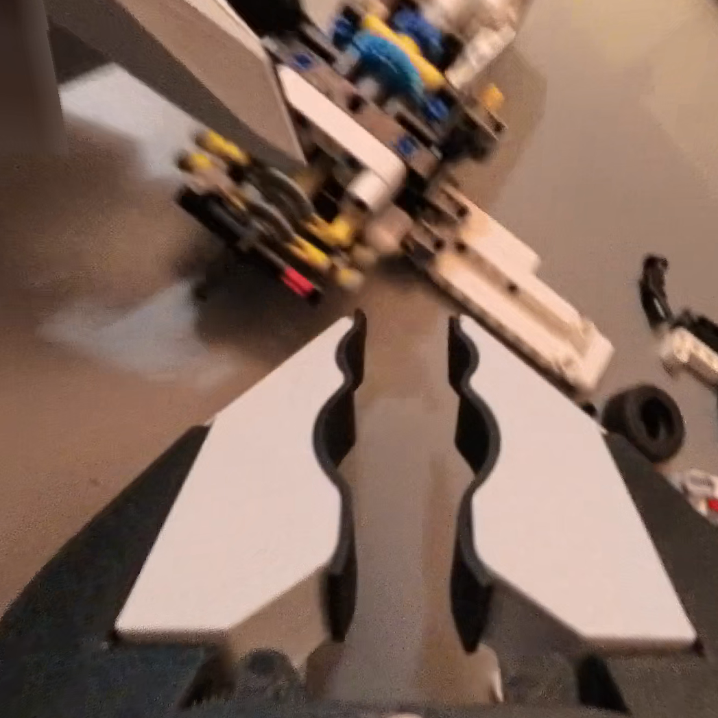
**how far away is the point at [437, 25] from the camera in this shot
[A] 9.6 centimetres
[B] 5.8 centimetres
[C] 15.9 centimetres**
C

**distance from camera to the point at [497, 384]?
[A] 6.8 centimetres
[B] 10.3 centimetres**
B

**Depth to the point at [490, 505], please.
[A] 1.1 centimetres
[B] 7.8 centimetres
[C] 2.1 centimetres
[D] 4.0 centimetres**
B

**If you stretched a string from the point at [497, 384] straight to the point at [437, 25], how long would it be?
[A] 11.5 centimetres
[B] 8.1 centimetres**
A

**Range to the point at [542, 33]?
[A] 26.9 centimetres
[B] 17.2 centimetres**
A

**What's the depth of the point at [543, 177] in this frame?
[A] 51.5 centimetres
[B] 112.0 centimetres
[C] 23.6 centimetres**
C

